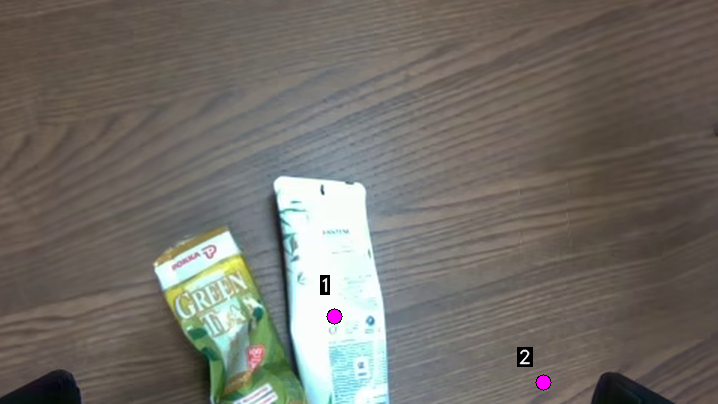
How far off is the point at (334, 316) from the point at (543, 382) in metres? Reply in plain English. The direct distance between the point at (543, 382) and the point at (334, 316) works out to 0.175 meters.
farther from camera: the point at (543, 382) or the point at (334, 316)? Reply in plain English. Of the pair the point at (543, 382) and the point at (334, 316), the one farther out is the point at (543, 382).
